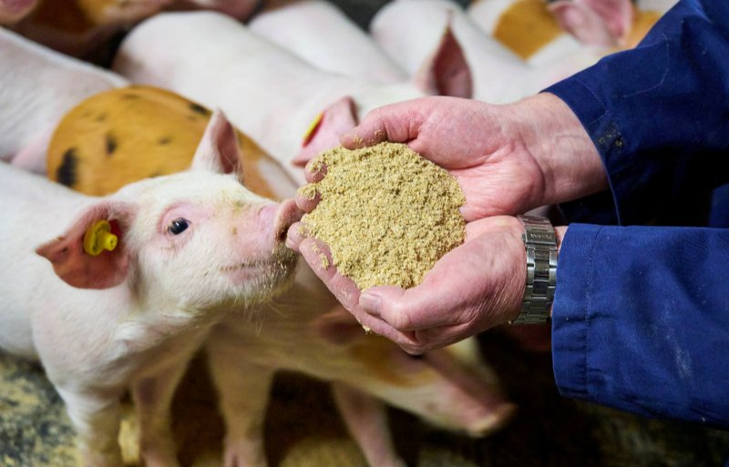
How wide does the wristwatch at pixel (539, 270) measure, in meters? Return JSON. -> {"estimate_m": 0.019}
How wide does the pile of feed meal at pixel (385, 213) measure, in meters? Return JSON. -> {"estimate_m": 0.110}
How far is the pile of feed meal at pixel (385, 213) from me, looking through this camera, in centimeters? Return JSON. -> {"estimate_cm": 75.3}
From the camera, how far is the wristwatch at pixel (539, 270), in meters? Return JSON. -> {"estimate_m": 0.741}
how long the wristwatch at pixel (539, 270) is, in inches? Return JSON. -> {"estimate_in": 2.7}
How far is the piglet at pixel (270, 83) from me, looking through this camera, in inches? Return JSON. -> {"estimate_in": 48.9}
